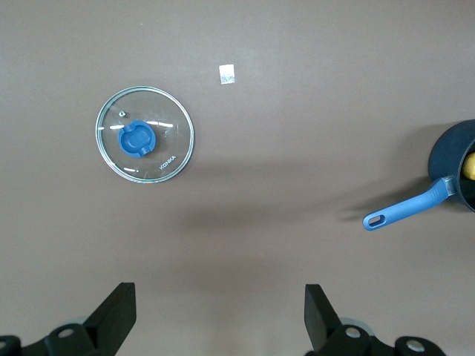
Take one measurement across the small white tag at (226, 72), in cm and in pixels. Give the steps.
True size ≈ 3.2 cm
Edge pixels: (226, 64), (228, 83)
Apparent size = √((228 − 226)² + (83 − 64)²) = 19 px
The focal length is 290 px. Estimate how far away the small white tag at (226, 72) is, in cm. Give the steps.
Distance from the camera = focal length × true size ÷ apparent size = 290 × 3.2 ÷ 19 = 48.8 cm
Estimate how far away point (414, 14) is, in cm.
48.4
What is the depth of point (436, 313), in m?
0.628
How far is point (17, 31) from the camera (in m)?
0.466
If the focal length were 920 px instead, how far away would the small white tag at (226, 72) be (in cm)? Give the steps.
Distance from the camera = focal length × true size ÷ apparent size = 920 × 3.2 ÷ 19 = 154.9 cm
